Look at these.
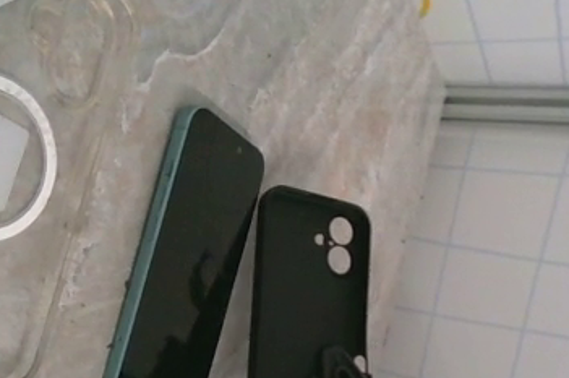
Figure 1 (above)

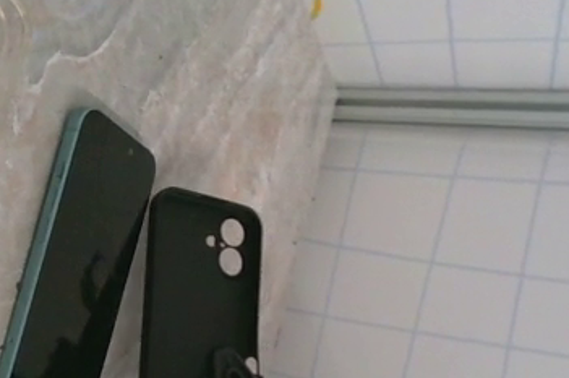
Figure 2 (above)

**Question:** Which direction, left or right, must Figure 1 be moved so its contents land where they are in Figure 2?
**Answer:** Left.

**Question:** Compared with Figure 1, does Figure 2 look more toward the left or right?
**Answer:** Right.

